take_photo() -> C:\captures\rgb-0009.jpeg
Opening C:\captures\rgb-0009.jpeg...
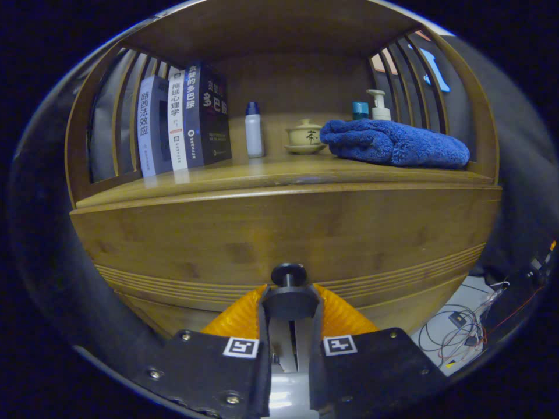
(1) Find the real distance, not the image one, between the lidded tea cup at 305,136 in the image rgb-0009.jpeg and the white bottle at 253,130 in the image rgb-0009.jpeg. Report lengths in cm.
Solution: It comes to 10 cm.
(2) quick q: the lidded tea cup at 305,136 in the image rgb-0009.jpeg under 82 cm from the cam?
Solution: Yes
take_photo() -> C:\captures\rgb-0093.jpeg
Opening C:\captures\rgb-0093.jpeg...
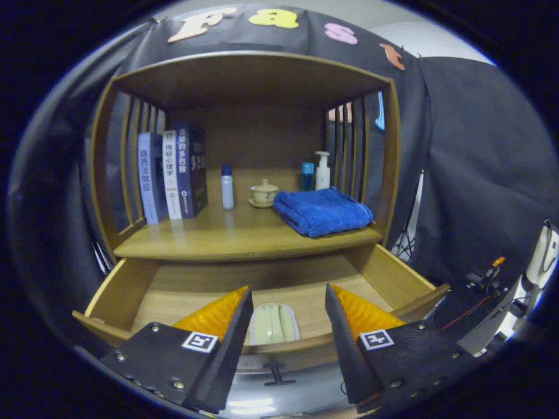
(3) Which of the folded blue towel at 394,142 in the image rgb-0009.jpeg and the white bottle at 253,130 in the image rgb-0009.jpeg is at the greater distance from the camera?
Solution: Probably the white bottle.
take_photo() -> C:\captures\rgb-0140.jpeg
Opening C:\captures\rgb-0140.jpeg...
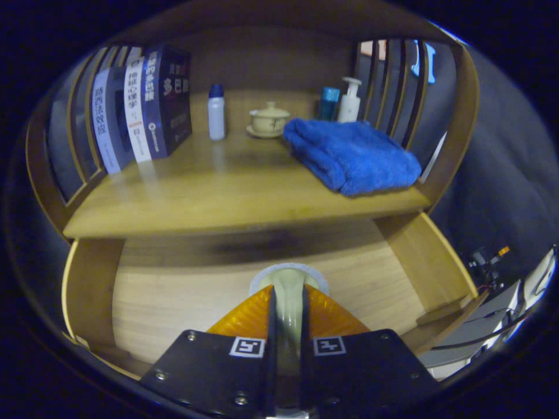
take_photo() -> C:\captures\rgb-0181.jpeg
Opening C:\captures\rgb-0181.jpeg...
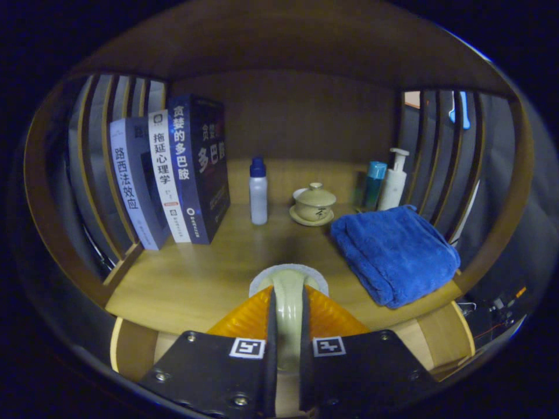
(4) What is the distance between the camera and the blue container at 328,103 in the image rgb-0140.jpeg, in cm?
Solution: Estimated at 34 cm.
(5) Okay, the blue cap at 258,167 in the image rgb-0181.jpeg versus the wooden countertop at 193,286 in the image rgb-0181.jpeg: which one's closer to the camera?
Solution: The wooden countertop, by the look of it.
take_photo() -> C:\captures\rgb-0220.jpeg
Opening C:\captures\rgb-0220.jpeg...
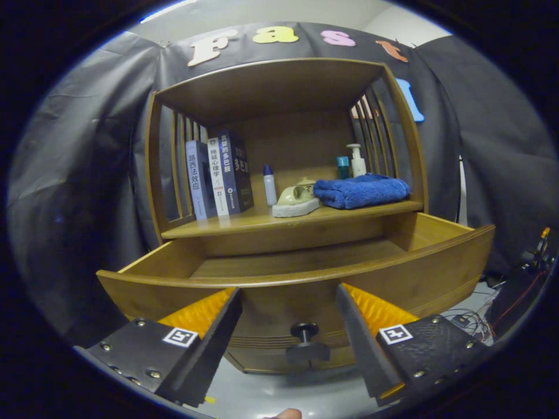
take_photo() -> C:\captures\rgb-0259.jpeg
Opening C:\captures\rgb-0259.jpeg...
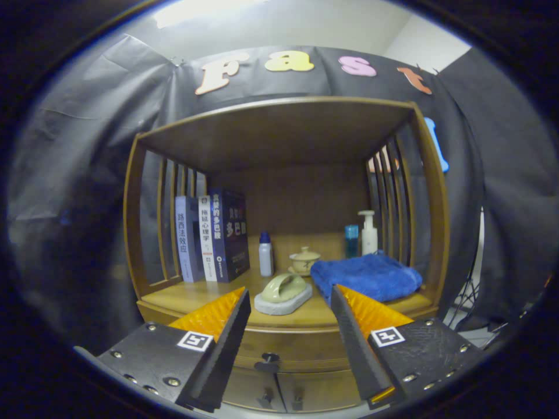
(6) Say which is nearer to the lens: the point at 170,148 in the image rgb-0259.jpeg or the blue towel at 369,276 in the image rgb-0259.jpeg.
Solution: The blue towel at 369,276 in the image rgb-0259.jpeg sits closer.
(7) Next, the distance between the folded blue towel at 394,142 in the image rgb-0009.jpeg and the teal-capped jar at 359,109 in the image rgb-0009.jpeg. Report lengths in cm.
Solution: I'd say 27 cm.
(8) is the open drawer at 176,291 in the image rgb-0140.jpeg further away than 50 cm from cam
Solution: No
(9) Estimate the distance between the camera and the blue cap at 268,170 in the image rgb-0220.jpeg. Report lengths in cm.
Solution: 56 cm or so.
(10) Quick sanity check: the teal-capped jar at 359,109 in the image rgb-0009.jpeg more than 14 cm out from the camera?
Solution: Yes
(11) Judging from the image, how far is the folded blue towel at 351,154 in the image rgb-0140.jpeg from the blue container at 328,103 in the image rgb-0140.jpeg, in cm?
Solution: I'd say 24 cm.
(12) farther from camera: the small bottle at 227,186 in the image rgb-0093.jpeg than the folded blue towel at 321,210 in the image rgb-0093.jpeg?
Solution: Yes
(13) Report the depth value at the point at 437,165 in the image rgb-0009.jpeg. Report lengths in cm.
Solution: Looks like 15 cm.
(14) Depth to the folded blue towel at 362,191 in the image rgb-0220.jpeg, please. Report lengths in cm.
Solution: It's about 32 cm away.
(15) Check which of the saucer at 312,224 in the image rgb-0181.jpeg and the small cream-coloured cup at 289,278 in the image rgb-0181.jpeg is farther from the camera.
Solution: I think the saucer.
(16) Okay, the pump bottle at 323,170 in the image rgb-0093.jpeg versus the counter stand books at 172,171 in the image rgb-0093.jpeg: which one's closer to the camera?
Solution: The counter stand books are nearer the lens.
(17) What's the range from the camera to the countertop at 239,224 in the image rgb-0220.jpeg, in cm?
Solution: Estimated at 35 cm.
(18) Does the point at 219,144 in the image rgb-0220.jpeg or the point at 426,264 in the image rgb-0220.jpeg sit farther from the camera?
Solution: The point at 219,144 in the image rgb-0220.jpeg is further.
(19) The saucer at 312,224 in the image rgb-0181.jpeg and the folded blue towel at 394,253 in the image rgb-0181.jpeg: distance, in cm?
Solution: Roughly 17 cm in a straight line.
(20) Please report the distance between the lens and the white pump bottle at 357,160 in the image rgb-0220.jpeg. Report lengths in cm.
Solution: Somewhere near 54 cm.
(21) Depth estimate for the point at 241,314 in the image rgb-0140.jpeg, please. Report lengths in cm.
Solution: 10 cm from the camera.
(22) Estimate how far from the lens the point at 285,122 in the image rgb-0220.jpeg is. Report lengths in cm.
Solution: I'd say 62 cm.
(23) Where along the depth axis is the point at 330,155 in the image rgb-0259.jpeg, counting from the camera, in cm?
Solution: It's about 51 cm away.
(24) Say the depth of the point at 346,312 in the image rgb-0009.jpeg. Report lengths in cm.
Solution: Roughly 9 cm.
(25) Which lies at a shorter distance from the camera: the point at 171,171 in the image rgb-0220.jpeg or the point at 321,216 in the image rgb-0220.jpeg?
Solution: The point at 321,216 in the image rgb-0220.jpeg is nearer the lens.
